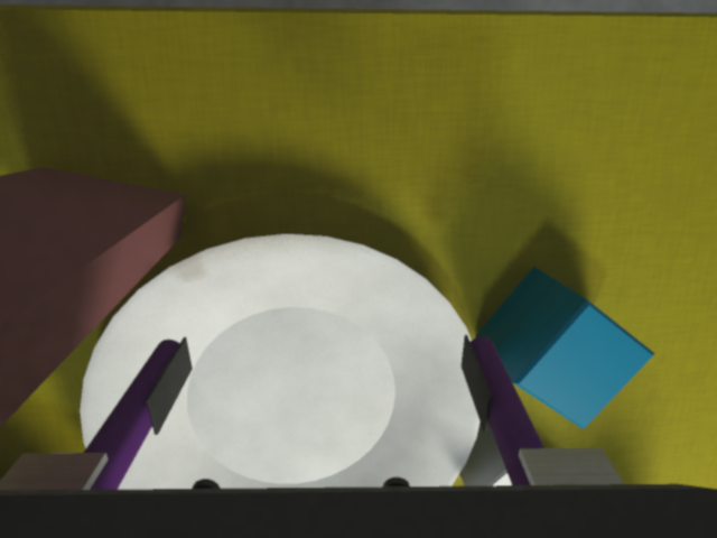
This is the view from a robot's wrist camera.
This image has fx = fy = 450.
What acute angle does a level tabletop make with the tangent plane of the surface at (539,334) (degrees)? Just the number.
90
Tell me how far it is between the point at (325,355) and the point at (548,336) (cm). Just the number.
9.9
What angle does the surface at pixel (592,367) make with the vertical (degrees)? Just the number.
90
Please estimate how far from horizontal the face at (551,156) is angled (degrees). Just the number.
0
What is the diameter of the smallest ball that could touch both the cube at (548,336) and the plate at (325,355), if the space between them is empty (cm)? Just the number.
0.6
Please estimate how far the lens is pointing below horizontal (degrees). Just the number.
70
